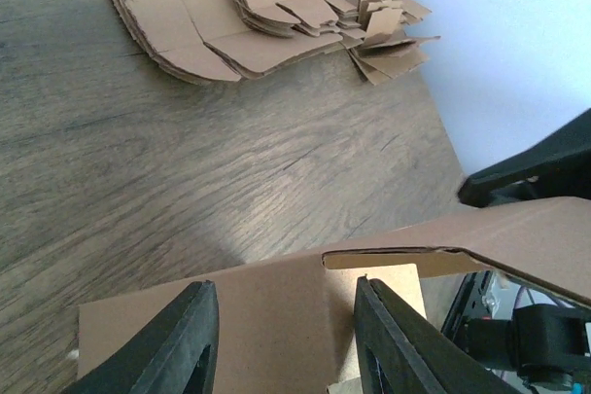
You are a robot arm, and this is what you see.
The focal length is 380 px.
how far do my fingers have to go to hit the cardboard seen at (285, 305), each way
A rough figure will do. 0.00 m to the left, 0.01 m down and 0.01 m forward.
